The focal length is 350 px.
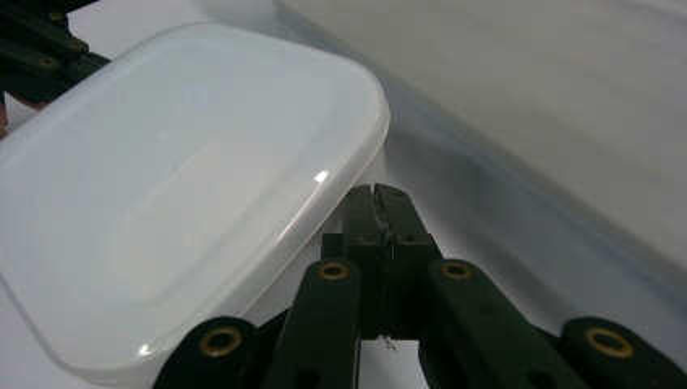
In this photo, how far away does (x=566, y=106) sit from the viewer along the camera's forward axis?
0.16 m

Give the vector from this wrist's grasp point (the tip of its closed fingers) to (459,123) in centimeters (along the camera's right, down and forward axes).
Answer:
(4.5, -4.1, 5.1)

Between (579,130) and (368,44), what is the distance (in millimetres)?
120

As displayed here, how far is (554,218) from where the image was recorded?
5.66 inches

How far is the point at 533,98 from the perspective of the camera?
16.2cm

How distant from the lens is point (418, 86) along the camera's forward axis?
179 mm

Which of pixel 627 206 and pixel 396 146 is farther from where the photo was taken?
pixel 396 146

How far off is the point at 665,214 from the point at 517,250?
0.160ft

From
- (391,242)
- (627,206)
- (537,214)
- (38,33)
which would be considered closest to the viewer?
(391,242)

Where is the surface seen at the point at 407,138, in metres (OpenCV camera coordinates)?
(0.034, -0.029, 0.182)

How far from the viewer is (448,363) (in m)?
0.06

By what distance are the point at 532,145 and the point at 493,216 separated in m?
0.03

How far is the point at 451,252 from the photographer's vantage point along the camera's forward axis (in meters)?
0.14

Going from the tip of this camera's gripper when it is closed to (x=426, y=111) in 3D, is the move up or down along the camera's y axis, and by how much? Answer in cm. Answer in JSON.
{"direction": "up", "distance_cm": 5.2}

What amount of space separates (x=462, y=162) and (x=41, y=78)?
0.680ft

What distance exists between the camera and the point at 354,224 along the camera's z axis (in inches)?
3.41

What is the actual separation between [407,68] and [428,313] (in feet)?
0.49

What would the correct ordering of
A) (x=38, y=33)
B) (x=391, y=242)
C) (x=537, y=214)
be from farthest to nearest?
(x=38, y=33)
(x=537, y=214)
(x=391, y=242)

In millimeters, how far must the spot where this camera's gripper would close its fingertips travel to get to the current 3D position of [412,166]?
68

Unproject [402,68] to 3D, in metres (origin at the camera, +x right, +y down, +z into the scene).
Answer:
(0.033, -0.068, 0.189)

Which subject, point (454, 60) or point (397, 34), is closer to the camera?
point (454, 60)

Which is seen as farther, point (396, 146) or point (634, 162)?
point (396, 146)

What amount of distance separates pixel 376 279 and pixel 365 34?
0.583 ft

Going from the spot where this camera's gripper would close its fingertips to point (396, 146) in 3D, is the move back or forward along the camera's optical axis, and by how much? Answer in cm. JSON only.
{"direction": "forward", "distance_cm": 6.8}

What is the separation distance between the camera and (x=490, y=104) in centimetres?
16.4

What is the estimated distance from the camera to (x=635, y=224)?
122 millimetres

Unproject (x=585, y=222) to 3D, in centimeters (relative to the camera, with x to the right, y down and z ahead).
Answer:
(9.3, 1.0, 13.2)
